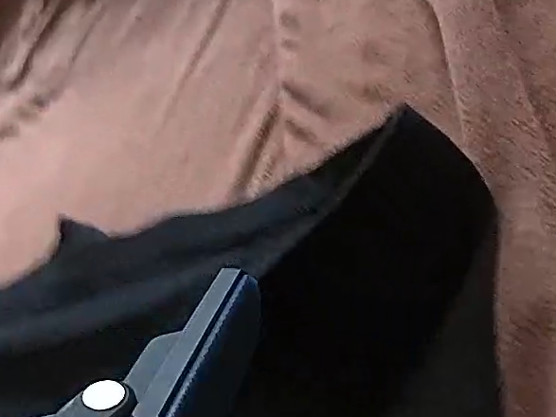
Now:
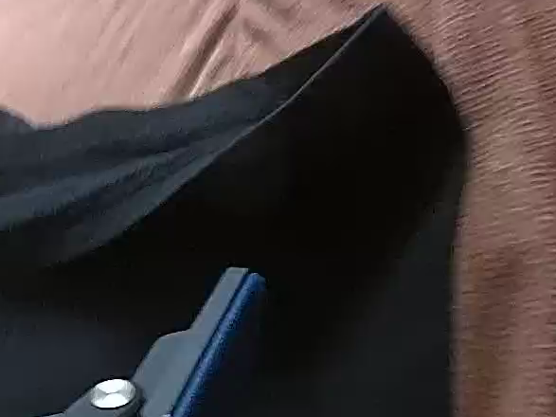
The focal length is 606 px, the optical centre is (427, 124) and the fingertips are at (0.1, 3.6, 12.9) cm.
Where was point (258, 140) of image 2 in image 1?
[317, 233]
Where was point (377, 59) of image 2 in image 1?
[408, 152]
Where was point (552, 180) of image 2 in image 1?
out of view
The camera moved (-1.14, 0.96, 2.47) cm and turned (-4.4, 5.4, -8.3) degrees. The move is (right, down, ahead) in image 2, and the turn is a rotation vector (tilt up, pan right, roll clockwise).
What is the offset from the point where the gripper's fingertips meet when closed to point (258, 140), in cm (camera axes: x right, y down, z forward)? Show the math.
Match in image 1: (317, 233)
Lens distortion: small
With the camera's turn undone = (317, 233) rotated by (4.4, -5.4, 8.3) degrees = (247, 166)
Shift in y = 166 - 140 = 26 px
Pixels from centre = 166 - 124 = 42 px
Depth = (focal length · move down - pixels from centre · move ahead) / shift = (606 · 0.96 - 42 · 2.47) / 26 = (581.76 - 103.74) / 26 = 478.02 / 26 = 18.4 cm
Right of the camera ≈ -5.3 cm
Down from the camera ≈ 0.5 cm
From the fingertips = (right, down, depth) - fingertips = (-5.3, 0.5, 18.4) - (0.1, 3.6, 12.9) = (-5.4, -3.1, 5.5) cm
If I closed now, would that point be between the fingertips? no
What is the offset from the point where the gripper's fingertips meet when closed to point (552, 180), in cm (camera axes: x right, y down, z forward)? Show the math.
Match in image 1: out of view, so can't triangulate
Depth ≈ 17.2 cm
Right of the camera = (x - centre x) · depth / focal length = (552 - 427) · 17.2 / 606 = 3.5 cm
Down from the camera = (y - centre y) · depth / focal length = (180 - 124) · 17.2 / 606 = 1.6 cm
From the fingertips = (right, down, depth) - fingertips = (3.5, 1.6, 17.2) - (0.1, 3.6, 12.9) = (3.4, -2.0, 4.3) cm
If I closed now, would that point be between the fingertips? no
